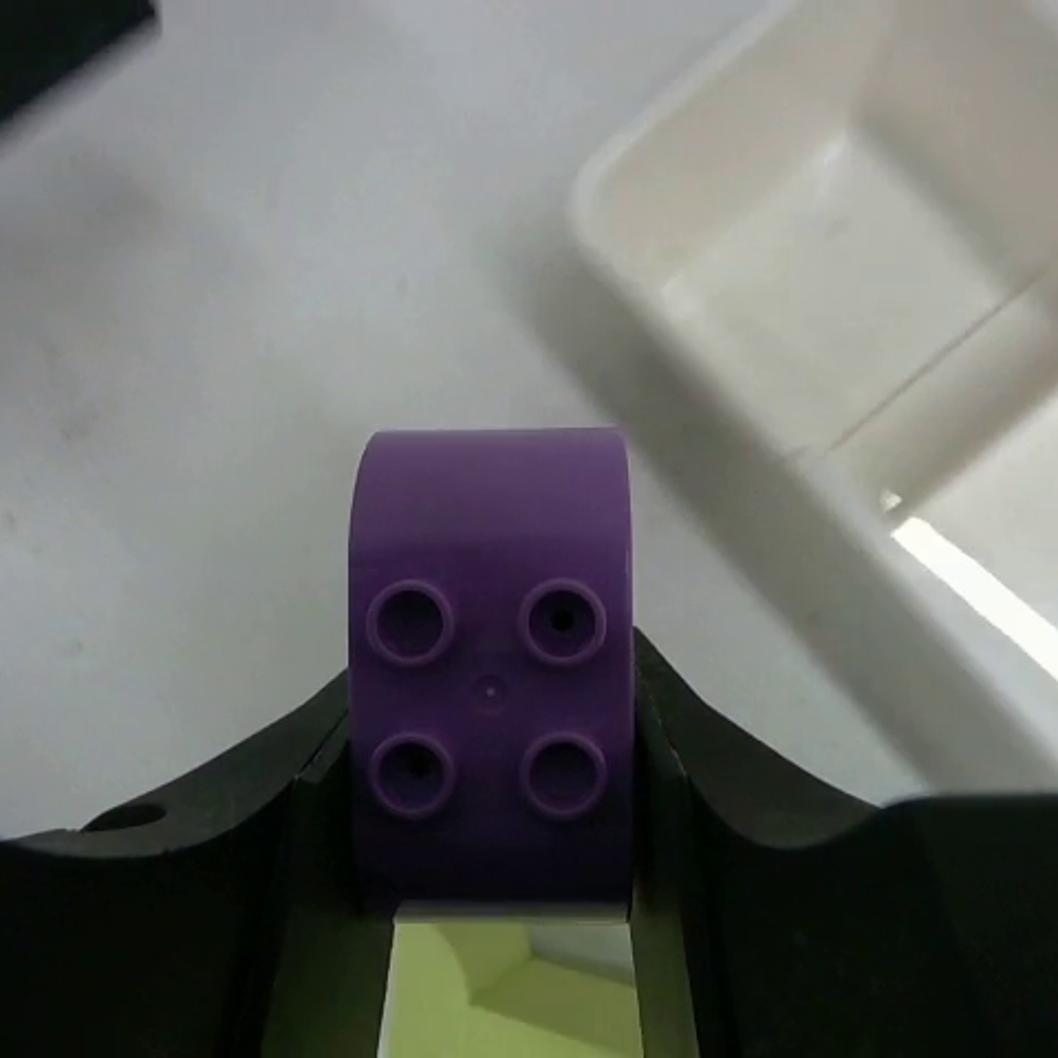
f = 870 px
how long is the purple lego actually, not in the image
Estimated 5.6 cm.
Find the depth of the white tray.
21.8 cm from the camera.
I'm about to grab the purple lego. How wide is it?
Approximately 3.1 cm.
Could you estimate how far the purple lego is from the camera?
Looks like 9.8 cm.
